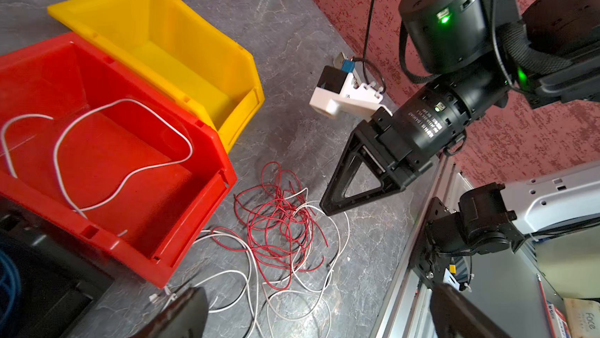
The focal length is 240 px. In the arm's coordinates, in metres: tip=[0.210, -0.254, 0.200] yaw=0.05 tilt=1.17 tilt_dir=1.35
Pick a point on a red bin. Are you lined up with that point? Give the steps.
Red bin: at (58, 78)
Where the gripper would land if it went straight down: (212, 323)
Gap right in the image ≈ -0.180 m
Gap up in the image ≈ 0.159 m
Image right, in the arm's axes = (cos(yaw), sin(yaw)) = (cos(0.05), sin(0.05)) = (0.999, 0.050)
Image up, in the arm's axes = (-sin(yaw), cos(yaw)) = (-0.050, 0.999)
Move = gap right × image right + gap up × image up = -0.180 × (0.999, 0.050) + 0.159 × (-0.050, 0.999) = (-0.188, 0.150) m
Goal = tip + move = (0.210, -0.254) + (-0.188, 0.150) = (0.022, -0.104) m
Length of the move = √((-0.188)² + 0.150²) = 0.241 m
Lined up (within 0.02 m)? 0.241 ≥ 0.02, so no
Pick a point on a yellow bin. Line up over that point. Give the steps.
Yellow bin: at (133, 18)
Where the gripper would land if it went straight down: (212, 323)
Gap right in the image ≈ -0.170 m
Gap up in the image ≈ 0.277 m
Image right, in the arm's axes = (cos(yaw), sin(yaw)) = (cos(0.05), sin(0.05)) = (0.999, 0.050)
Image up, in the arm's axes = (-sin(yaw), cos(yaw)) = (-0.050, 0.999)
Move = gap right × image right + gap up × image up = -0.170 × (0.999, 0.050) + 0.277 × (-0.050, 0.999) = (-0.184, 0.268) m
Goal = tip + move = (0.210, -0.254) + (-0.184, 0.268) = (0.026, 0.014) m
Length of the move = √((-0.184)² + 0.268²) = 0.325 m
Already lined up (within 0.02 m)? 0.325 ≥ 0.02, so no
